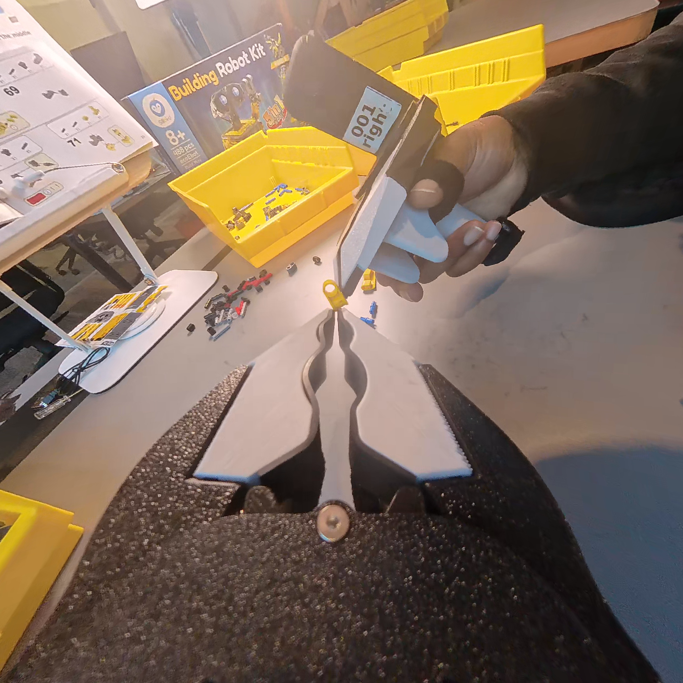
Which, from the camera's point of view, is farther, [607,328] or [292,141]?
[292,141]

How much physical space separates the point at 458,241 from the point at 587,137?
0.376ft

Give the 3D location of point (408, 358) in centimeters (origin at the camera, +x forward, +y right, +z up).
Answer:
(10.1, 2.4, -0.6)

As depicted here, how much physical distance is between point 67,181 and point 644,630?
1.795 ft

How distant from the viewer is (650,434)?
152 mm

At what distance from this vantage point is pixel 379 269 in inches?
7.27

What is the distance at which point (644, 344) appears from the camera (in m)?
0.181

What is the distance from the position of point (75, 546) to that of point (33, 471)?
13.4 cm

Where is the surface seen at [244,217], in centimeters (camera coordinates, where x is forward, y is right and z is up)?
(54.5, -18.4, 23.5)

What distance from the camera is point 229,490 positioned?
6.1 cm

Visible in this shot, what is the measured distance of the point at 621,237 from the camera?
0.241 meters

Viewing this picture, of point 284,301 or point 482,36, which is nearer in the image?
point 284,301

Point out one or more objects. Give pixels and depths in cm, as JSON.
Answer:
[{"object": "small yellow connector", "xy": [334, 294], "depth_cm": 14.5}, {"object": "yellow bin", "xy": [229, 192], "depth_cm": 57.8}, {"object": "bench", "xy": [517, 369], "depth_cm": 19.7}, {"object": "printed kit box", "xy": [207, 96], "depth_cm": 51.8}]

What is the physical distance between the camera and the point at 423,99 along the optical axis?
17.9 cm

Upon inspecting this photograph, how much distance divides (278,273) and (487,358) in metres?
0.285

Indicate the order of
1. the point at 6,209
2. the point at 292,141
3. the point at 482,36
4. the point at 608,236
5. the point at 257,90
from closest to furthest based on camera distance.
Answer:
the point at 608,236 → the point at 6,209 → the point at 292,141 → the point at 257,90 → the point at 482,36

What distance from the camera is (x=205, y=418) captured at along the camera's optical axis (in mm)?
77

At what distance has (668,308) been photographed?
0.191 meters
